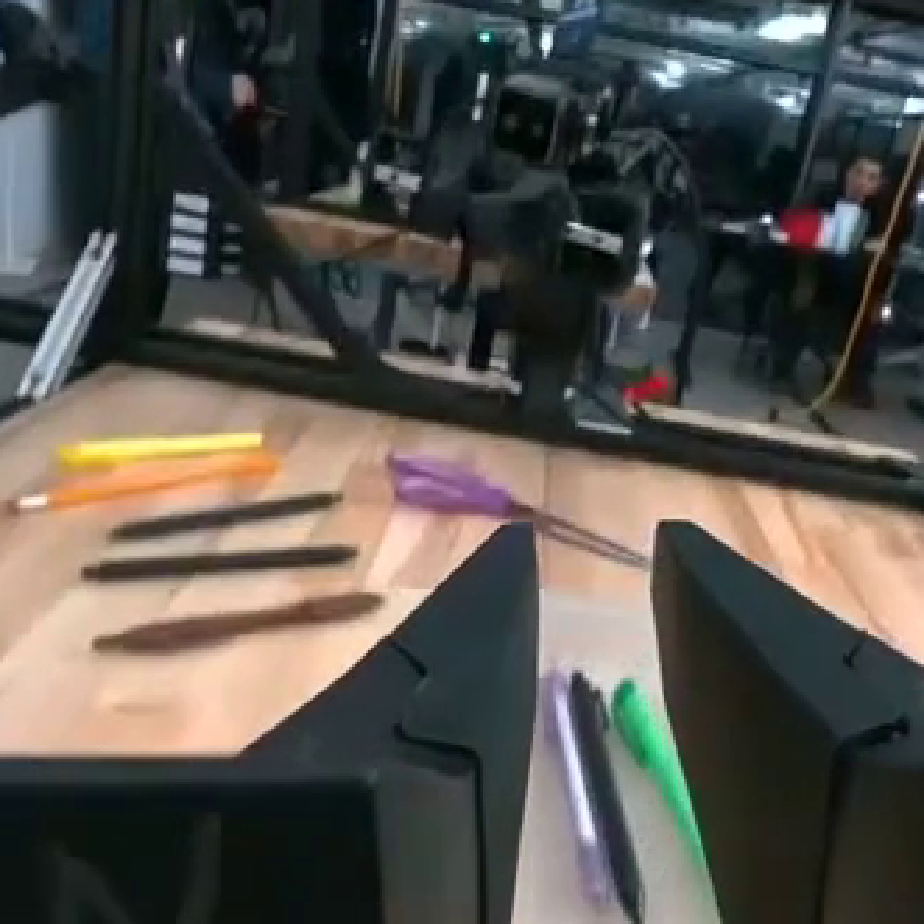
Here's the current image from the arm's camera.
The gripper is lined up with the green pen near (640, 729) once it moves 0.04 metres to the right and 0.21 metres down.
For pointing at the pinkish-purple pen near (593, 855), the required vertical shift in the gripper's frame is down.
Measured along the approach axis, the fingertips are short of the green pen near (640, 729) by 0.22 metres.
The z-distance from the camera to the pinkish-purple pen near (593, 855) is 0.33 metres.
